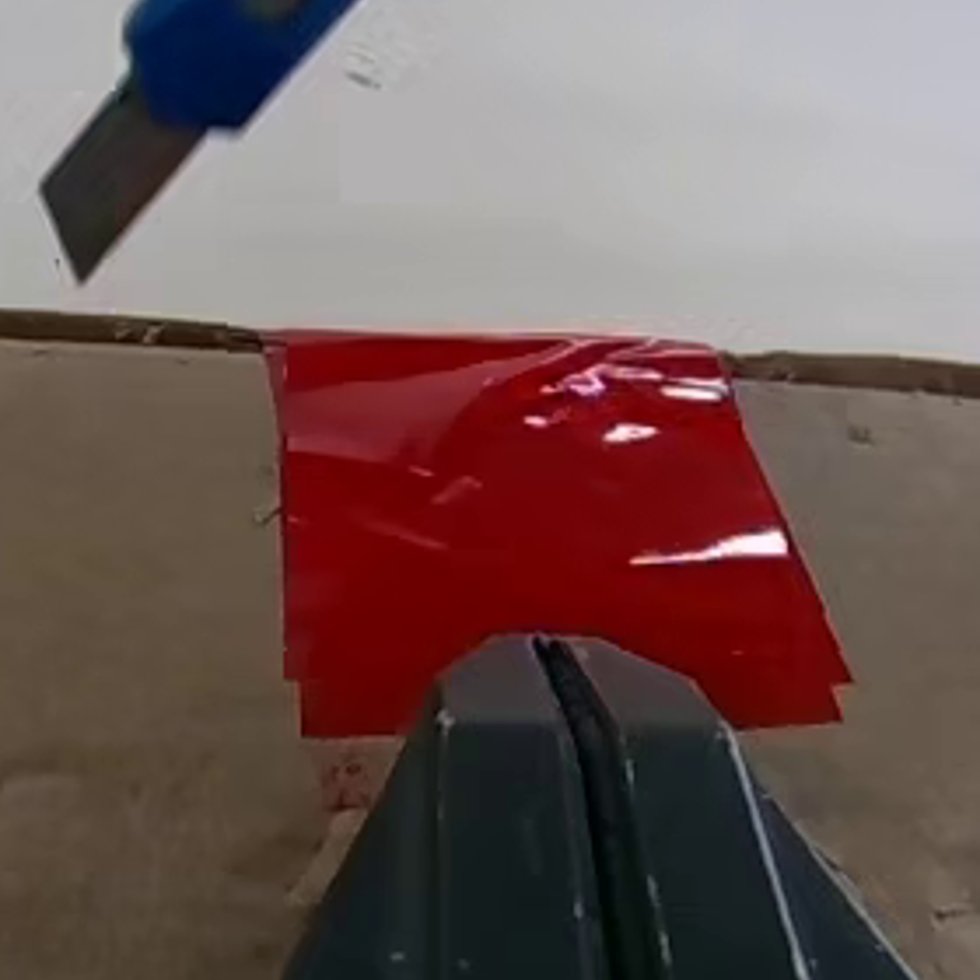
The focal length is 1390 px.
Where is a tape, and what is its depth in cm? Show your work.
Position in the image: (540, 537)
Opposite edges: (282, 536), (785, 524)
Size in pixels = sqrt((785 - 282)^2 + (536 - 524)^2) = 503 px
Real size ≈ 4.6 cm
Distance = focal length * real size / size in pixels = 1390 * 4.6 / 503 = 12.7 cm
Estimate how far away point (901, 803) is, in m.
0.106
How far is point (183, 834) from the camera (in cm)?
9.5
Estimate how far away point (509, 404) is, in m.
0.130
